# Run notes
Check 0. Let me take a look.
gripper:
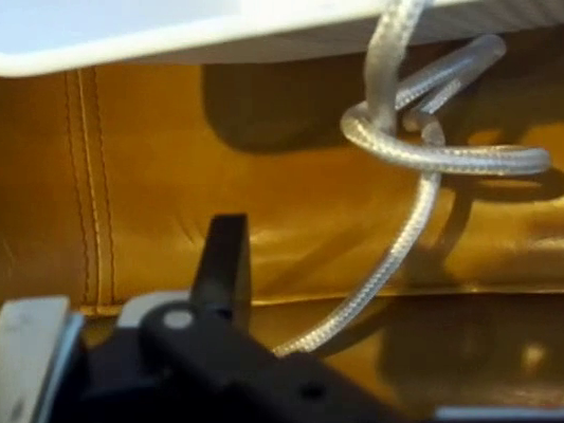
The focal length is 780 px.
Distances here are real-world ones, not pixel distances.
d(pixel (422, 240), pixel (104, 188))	13.4 centimeters
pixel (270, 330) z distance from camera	34.3 centimeters
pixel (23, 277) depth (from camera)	30.9 centimeters
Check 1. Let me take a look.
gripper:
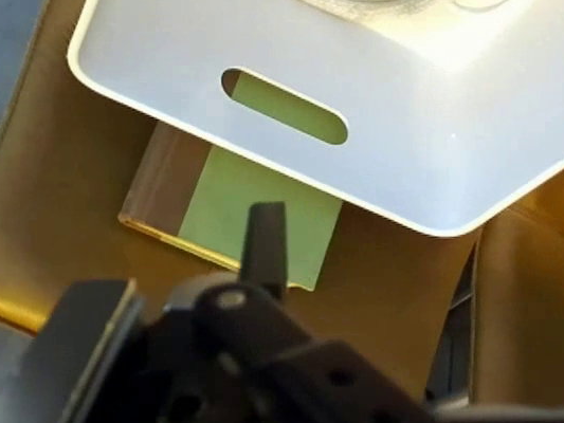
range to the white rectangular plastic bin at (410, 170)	56.2 centimeters
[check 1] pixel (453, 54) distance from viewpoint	60.2 centimeters
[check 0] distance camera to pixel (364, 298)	31.4 centimeters
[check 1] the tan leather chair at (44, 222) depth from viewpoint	54.8 centimeters
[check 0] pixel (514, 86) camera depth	29.7 centimeters
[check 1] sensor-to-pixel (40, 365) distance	10.5 centimeters
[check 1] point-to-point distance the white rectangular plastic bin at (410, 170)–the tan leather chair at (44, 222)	26.0 centimeters
